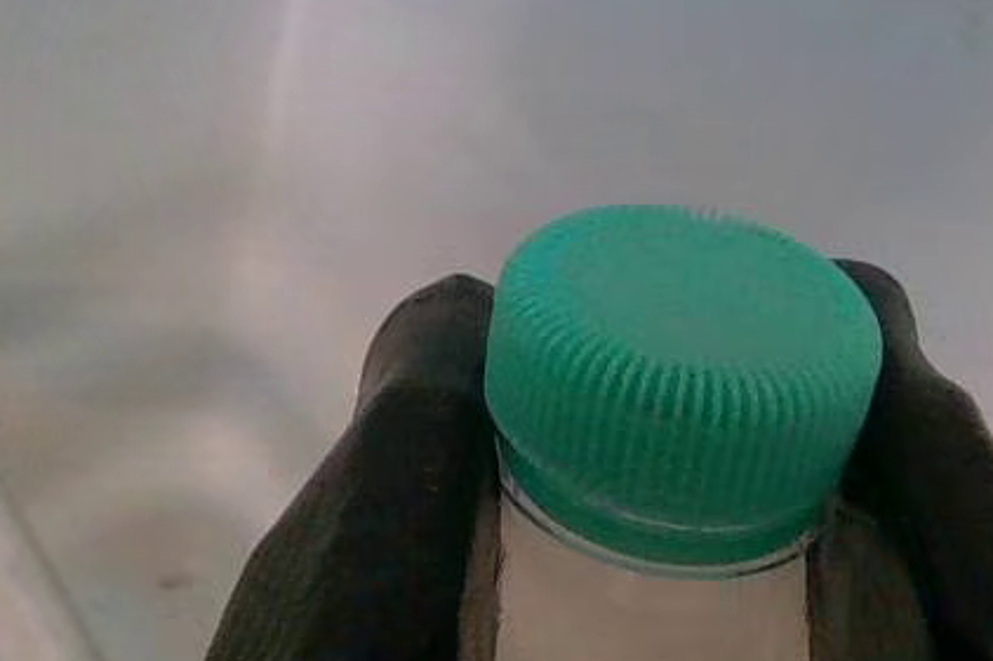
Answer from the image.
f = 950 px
Question: Let's figure out how wide the green cap near [681, 358] is.
Answer: Approximately 0.029 meters.

Question: the depth at the green cap near [681, 358]?
Answer: Approximately 0.068 meters.

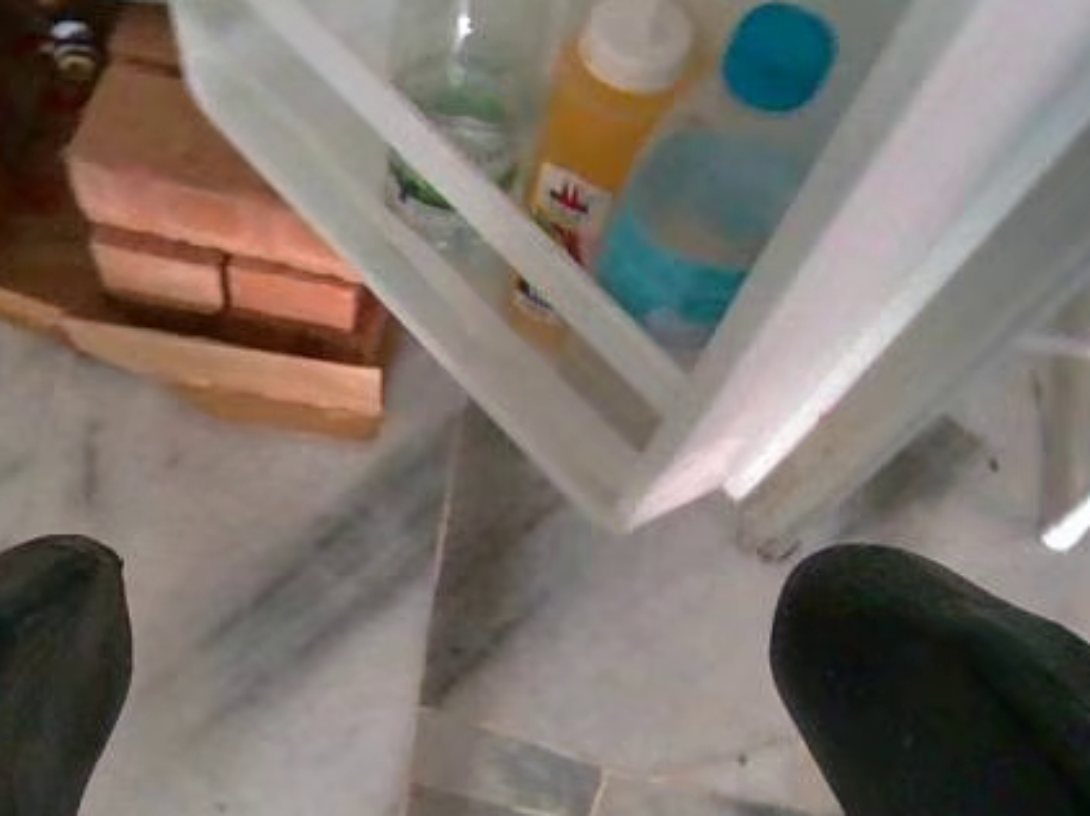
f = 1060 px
Question: Let's figure out how wide the teal cap near [783, 45] is.
Answer: Approximately 0.031 meters.

Question: the depth at the teal cap near [783, 45]?
Answer: Approximately 0.318 meters.

